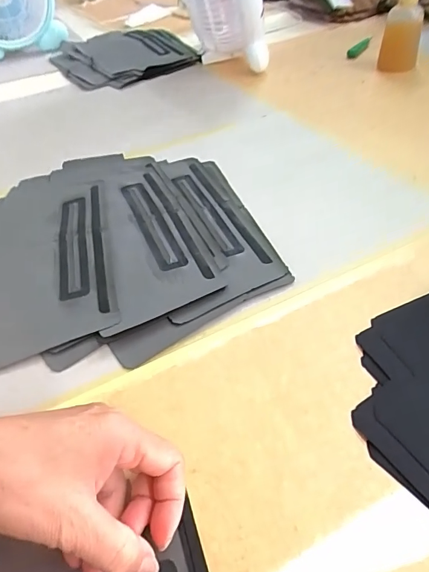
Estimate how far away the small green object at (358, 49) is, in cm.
80.0
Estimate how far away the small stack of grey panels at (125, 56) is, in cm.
90.1
